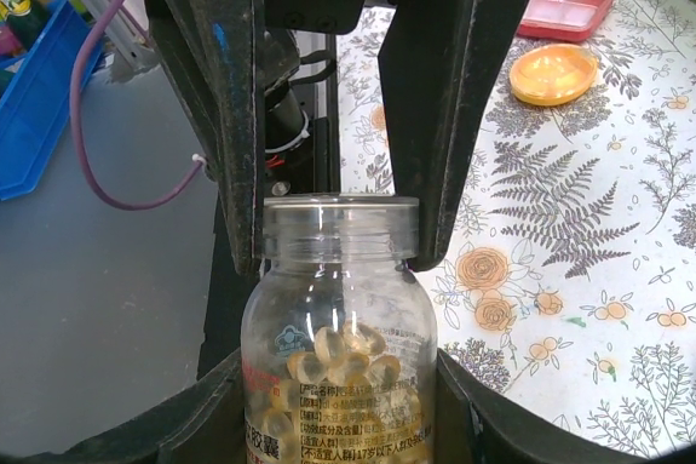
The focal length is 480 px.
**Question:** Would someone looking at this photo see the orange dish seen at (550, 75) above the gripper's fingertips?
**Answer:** yes

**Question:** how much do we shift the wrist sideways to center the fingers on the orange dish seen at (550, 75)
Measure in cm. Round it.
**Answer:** right by 19 centimeters

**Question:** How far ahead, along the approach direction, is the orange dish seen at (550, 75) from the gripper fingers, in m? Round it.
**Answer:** about 0.36 meters

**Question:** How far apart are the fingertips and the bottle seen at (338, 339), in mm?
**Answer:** about 50 millimeters

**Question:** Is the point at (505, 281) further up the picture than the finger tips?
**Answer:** yes

